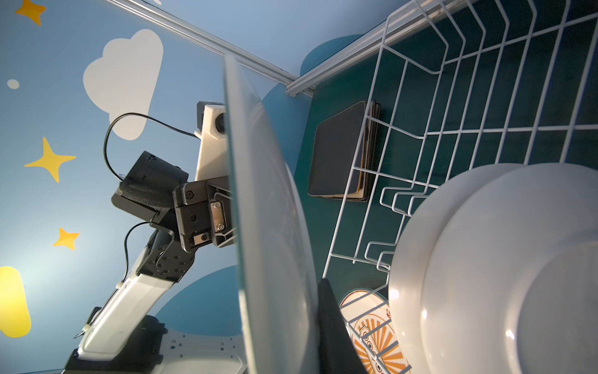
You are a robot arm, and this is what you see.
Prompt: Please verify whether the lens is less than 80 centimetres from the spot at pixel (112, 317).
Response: yes

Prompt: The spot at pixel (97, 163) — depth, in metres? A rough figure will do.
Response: ~0.62 metres

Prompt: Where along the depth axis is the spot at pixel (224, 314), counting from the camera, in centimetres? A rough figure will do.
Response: ~82 centimetres

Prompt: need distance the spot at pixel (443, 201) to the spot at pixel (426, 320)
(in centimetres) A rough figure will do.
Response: ~8 centimetres

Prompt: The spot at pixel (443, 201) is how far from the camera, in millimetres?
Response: ~165 millimetres

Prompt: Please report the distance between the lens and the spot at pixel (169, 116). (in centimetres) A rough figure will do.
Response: ~68 centimetres

